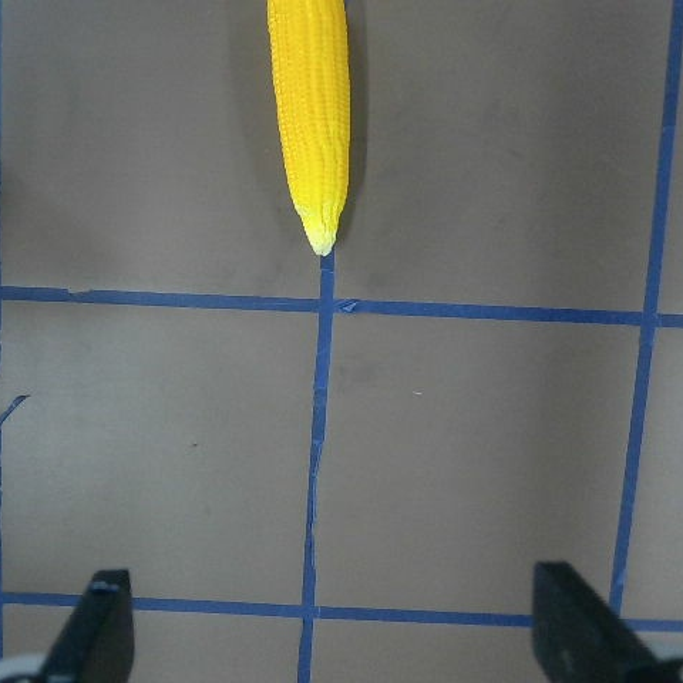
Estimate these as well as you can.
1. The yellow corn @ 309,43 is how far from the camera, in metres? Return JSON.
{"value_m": 0.417}
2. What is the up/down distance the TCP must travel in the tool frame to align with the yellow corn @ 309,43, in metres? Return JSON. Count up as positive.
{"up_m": 0.220}
